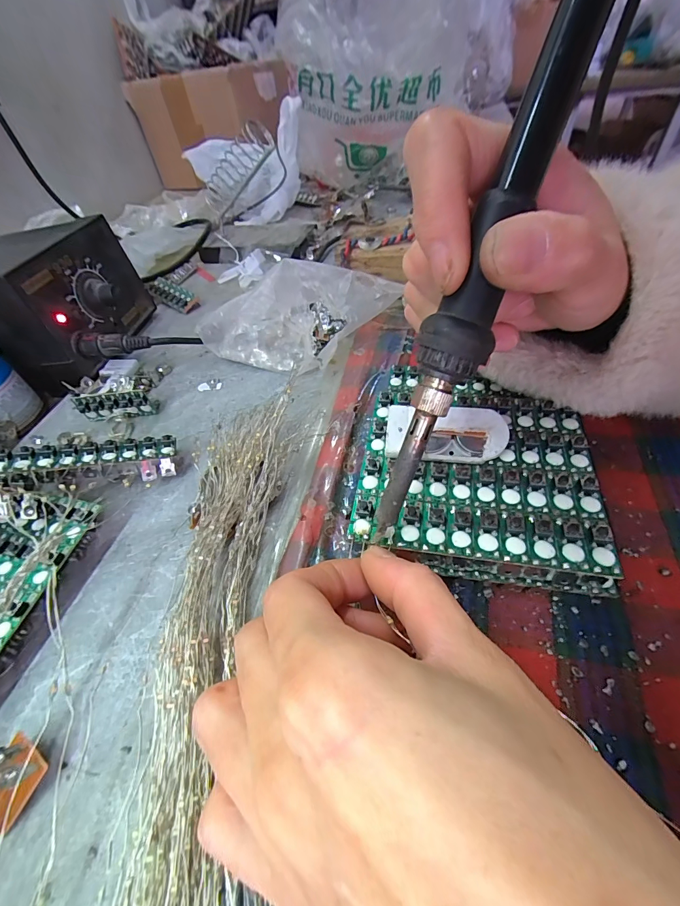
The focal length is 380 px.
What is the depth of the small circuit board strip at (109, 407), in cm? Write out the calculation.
Opposite edges: (75, 407), (159, 402)
True size ≈ 5.5 cm
Size in pixels = √((159 − 75)² + (407 − 402)²) = 84 px
Distance = focal length × true size ÷ size in pixels = 380 × 5.5 ÷ 84 = 24.9 cm
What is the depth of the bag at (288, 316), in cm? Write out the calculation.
Opposite edges: (199, 333), (402, 287)
True size ≈ 15.0 cm
Size in pixels = √((402 − 199)² + (333 − 287)²) = 208 px
Distance = focal length × true size ÷ size in pixels = 380 × 15.0 ÷ 208 = 27.4 cm
